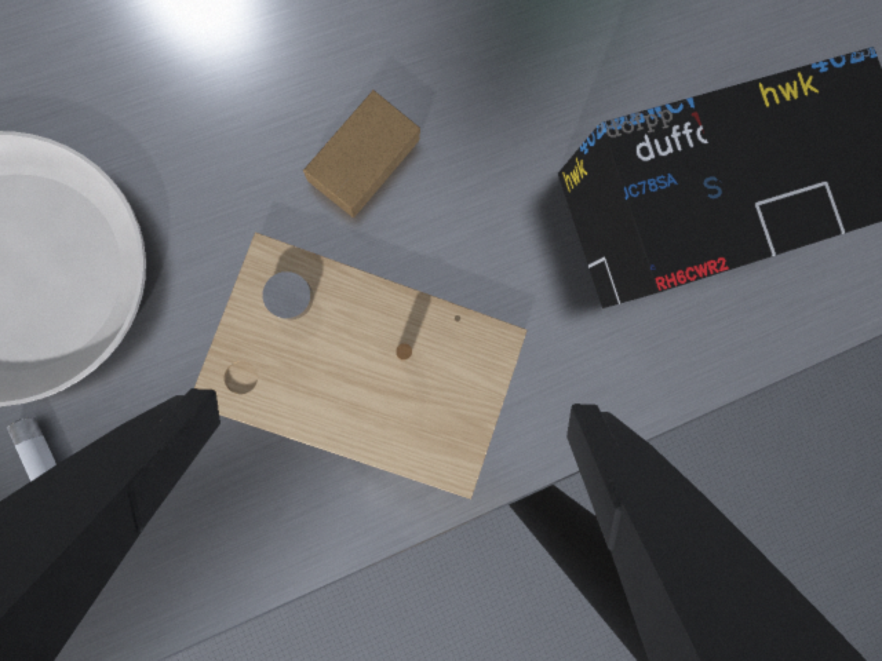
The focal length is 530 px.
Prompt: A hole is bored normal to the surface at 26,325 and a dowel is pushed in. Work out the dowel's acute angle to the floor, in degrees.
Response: 90°

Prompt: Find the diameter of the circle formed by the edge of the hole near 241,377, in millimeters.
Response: 20 millimeters

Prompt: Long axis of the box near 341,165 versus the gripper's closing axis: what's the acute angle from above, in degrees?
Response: 54°

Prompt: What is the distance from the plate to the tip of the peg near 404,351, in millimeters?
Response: 23 millimeters

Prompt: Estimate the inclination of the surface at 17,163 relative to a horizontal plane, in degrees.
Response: 24°

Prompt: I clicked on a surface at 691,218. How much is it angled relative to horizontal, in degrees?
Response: 0°

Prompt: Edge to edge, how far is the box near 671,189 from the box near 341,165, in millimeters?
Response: 99 millimeters

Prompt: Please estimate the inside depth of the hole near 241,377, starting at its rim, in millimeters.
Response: 4 millimeters

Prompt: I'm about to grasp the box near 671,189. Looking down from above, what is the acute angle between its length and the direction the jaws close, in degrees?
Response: 20°

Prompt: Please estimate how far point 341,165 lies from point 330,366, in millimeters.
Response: 128 millimeters

